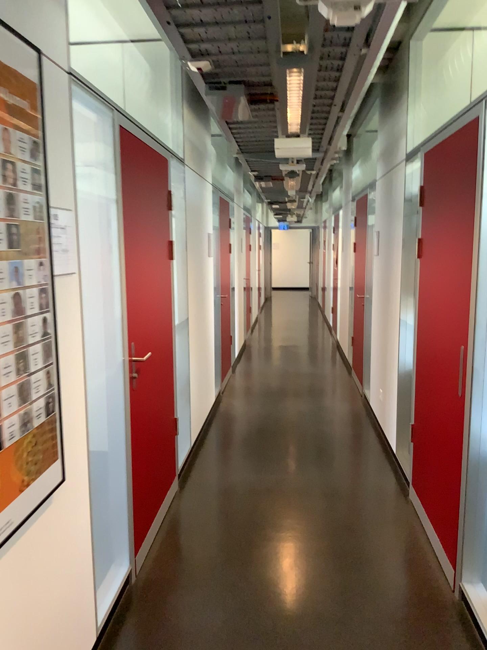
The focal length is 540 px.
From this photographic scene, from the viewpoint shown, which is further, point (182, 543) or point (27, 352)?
point (182, 543)

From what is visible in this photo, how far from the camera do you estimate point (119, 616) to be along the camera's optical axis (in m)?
2.33

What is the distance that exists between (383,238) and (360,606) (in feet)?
8.72

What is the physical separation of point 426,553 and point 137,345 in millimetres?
1825

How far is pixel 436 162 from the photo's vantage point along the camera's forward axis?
2566 millimetres

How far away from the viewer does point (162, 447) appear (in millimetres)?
3141

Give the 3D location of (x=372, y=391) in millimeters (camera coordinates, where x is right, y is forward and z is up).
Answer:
(1167, 4836, -654)

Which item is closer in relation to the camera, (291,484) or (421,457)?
(421,457)

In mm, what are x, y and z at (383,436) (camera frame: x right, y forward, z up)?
(1107, 4254, -935)

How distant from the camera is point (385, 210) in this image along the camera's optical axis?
13.6 ft

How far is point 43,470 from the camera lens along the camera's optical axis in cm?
159

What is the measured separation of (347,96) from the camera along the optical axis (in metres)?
2.62

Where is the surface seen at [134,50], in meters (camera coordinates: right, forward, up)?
(-0.75, 3.77, 1.86)

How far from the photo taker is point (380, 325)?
4305 mm

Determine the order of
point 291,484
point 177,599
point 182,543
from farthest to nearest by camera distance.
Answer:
1. point 291,484
2. point 182,543
3. point 177,599

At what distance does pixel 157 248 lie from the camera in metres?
2.99

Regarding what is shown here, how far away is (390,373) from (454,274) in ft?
5.13

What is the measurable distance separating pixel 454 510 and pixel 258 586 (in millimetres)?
965

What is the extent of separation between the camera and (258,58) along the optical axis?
2.11m

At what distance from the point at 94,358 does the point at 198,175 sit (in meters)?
2.69

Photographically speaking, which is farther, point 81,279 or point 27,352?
point 81,279

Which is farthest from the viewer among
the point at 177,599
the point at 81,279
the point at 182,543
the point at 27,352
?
the point at 182,543

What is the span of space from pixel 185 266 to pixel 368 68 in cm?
208
